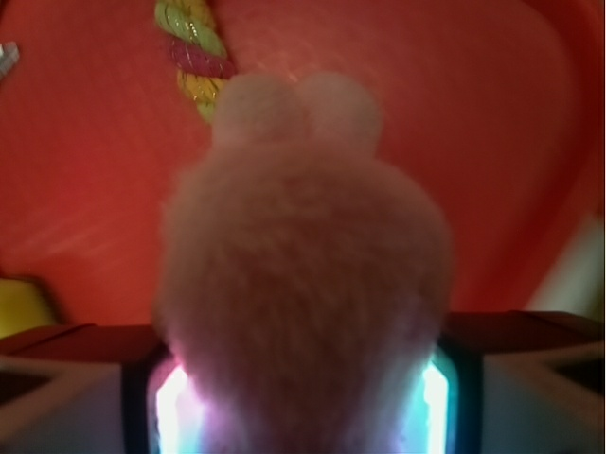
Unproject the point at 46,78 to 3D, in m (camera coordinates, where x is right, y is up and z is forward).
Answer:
(-0.094, 0.060, 0.112)

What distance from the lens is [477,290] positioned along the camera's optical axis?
0.14 meters

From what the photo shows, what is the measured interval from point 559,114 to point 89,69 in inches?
7.22

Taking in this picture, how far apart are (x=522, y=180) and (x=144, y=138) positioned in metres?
0.15

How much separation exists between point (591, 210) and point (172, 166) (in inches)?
7.08

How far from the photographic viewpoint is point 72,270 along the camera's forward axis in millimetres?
135

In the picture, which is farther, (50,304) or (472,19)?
(50,304)

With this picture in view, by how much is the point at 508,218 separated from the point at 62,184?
0.612 ft

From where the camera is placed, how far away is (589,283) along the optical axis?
0.448ft

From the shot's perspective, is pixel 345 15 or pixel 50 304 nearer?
pixel 345 15

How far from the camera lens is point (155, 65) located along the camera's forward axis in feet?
0.36

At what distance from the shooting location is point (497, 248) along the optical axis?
130 millimetres

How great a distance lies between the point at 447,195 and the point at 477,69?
0.157ft

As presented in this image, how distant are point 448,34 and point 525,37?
31mm

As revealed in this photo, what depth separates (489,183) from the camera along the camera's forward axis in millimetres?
122

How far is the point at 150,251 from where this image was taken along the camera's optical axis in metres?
0.13

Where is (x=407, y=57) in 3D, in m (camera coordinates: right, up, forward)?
(0.043, 0.063, 0.108)

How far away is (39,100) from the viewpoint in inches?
4.52

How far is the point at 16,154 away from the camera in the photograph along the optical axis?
4.76 inches

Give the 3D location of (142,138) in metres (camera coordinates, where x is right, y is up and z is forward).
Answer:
(-0.056, 0.036, 0.118)
